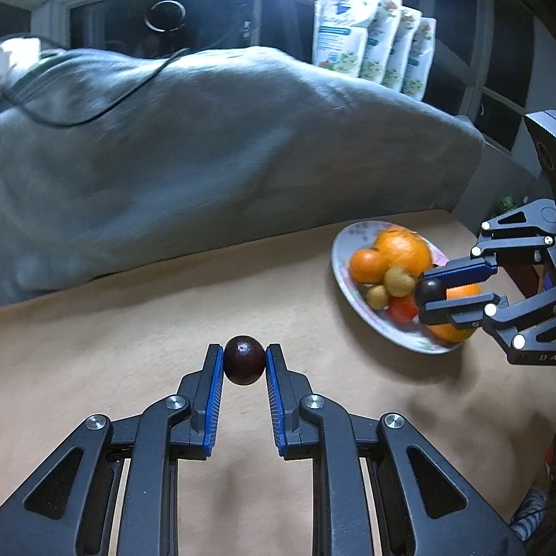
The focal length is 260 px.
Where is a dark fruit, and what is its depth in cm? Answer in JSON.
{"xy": [243, 354], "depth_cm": 11.3}
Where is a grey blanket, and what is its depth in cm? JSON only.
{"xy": [253, 143], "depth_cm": 18.3}
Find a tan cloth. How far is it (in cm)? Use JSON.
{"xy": [113, 344], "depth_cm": 19.9}
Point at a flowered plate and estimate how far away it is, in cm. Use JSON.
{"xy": [357, 236], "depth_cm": 27.7}
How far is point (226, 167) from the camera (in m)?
0.189
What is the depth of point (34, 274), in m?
0.188
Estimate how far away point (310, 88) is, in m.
0.165
